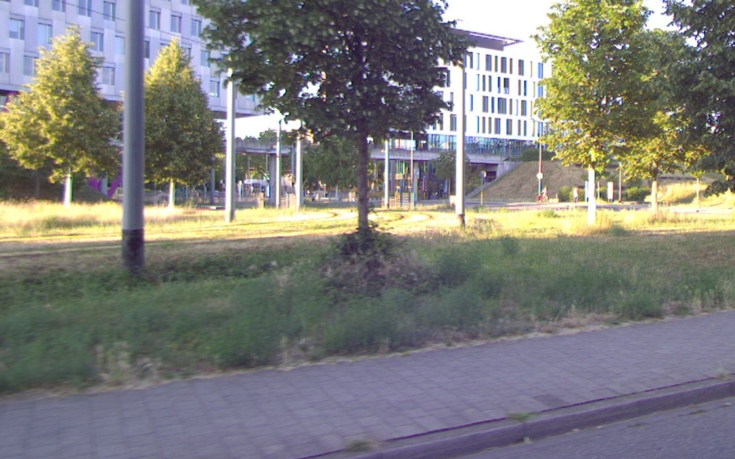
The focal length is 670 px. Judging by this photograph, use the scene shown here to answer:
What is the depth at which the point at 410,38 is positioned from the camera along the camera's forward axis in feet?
29.2

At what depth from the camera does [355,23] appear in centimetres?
913

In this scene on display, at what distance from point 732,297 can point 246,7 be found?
23.5 feet

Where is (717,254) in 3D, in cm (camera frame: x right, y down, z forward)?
(749, 54, 1351)

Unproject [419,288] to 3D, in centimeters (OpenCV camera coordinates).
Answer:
(72, 75, 898)

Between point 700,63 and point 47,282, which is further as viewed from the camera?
point 700,63

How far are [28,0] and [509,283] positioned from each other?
82.4 m

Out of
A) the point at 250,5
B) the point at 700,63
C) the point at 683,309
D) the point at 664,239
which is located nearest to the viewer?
the point at 683,309

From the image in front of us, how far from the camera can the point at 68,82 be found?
37476 millimetres

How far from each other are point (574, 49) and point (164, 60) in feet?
97.7

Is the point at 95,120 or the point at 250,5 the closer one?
the point at 250,5

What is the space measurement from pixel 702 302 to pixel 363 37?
5.71 meters

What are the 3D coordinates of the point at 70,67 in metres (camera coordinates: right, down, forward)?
(-15.92, -8.53, 38.10)

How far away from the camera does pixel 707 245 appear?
15.5 meters

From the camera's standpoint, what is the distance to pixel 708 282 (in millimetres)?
7990

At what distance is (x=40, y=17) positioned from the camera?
78293mm

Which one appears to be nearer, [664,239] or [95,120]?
[664,239]

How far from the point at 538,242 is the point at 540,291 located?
7946mm

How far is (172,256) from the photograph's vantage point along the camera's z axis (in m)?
12.2

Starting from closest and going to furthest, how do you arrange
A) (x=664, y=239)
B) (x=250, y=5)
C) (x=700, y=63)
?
(x=250, y=5) → (x=700, y=63) → (x=664, y=239)

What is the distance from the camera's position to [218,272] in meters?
10.4

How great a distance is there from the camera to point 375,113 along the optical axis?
1007cm

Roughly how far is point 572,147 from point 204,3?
1713 centimetres
